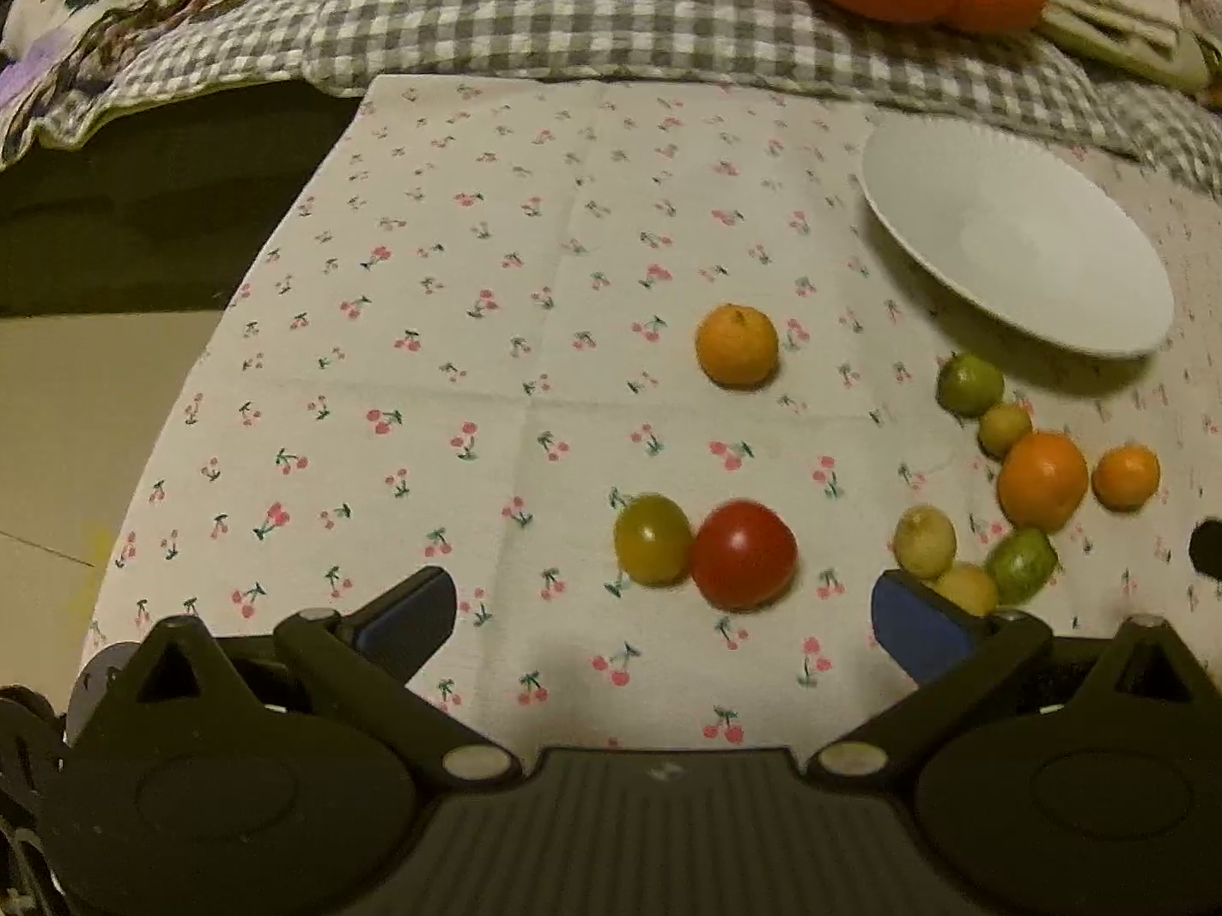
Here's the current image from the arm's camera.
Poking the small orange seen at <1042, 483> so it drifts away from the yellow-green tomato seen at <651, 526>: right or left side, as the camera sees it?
left
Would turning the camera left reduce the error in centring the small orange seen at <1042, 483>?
no
